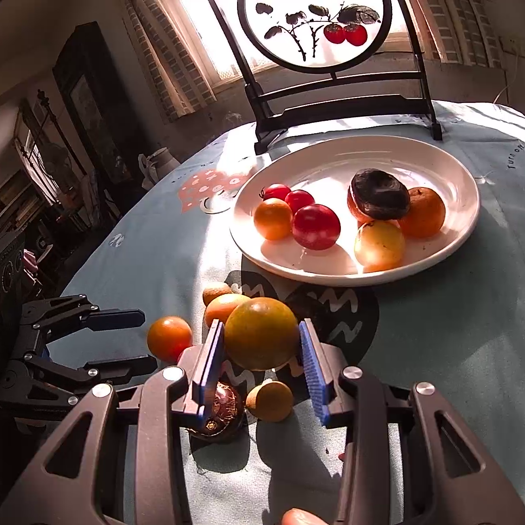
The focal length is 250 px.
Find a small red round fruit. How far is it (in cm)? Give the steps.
Pixel: (315, 225)
Edges: (292, 221), (339, 232)
Apparent size = √((339 − 292)² + (232 − 221)²) = 48 px
Real size ≈ 3.9 cm
Depth = focal length × real size / apparent size = 250 × 3.9 / 48 = 20.3 cm
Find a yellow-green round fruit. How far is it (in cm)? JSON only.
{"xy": [261, 330], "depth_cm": 10.8}
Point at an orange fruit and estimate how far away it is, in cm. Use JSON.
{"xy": [423, 221], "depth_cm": 16.0}
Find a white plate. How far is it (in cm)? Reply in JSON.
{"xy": [322, 168], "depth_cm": 31.0}
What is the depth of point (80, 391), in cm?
11.3
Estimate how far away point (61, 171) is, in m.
1.717
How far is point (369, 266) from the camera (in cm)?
16.3
